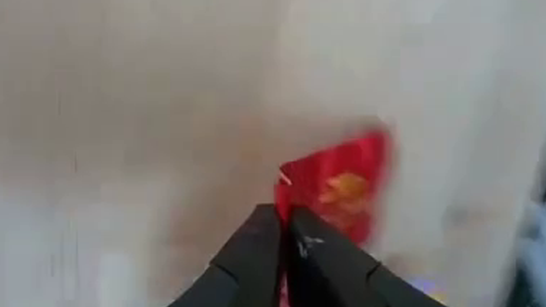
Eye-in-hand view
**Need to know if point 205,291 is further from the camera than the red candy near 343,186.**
no

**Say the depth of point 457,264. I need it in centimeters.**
Depth: 20.0 centimeters.

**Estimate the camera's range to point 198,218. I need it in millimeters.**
I'd estimate 133 millimeters.

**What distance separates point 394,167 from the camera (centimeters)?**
16.4 centimeters from the camera.

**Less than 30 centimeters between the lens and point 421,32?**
yes

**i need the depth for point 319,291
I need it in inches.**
That's 2.9 inches.

